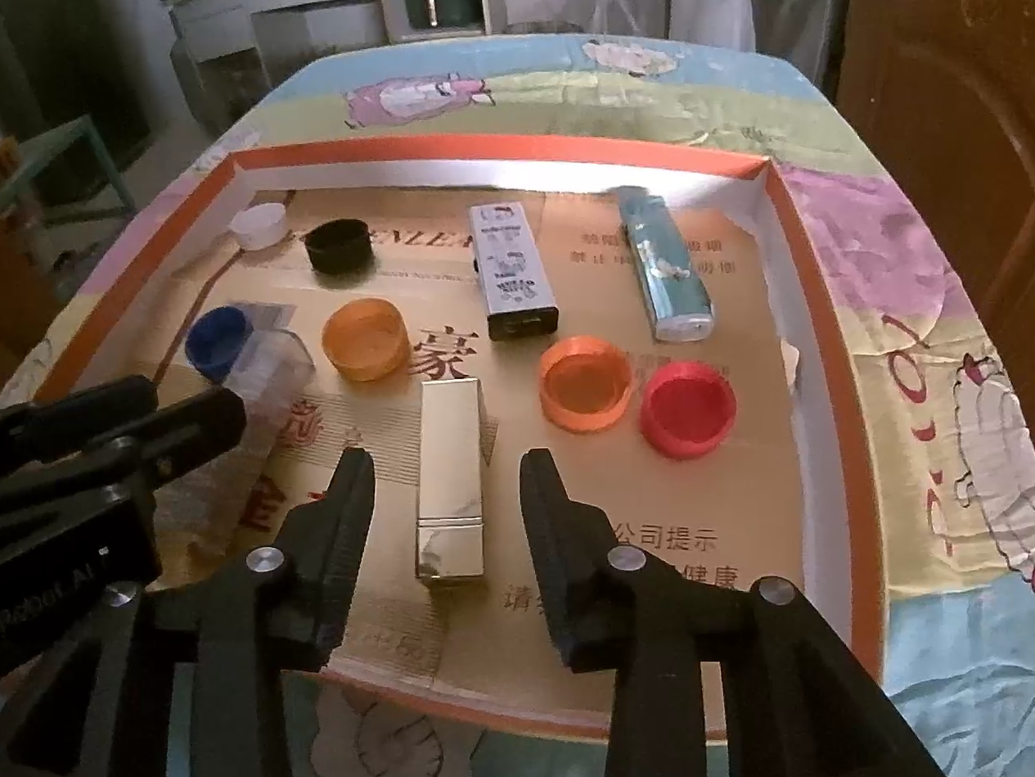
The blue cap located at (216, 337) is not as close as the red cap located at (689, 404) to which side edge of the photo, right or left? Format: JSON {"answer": "right"}
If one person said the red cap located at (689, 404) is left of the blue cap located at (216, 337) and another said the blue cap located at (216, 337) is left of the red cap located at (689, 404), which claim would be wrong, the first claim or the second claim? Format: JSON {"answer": "the first claim"}
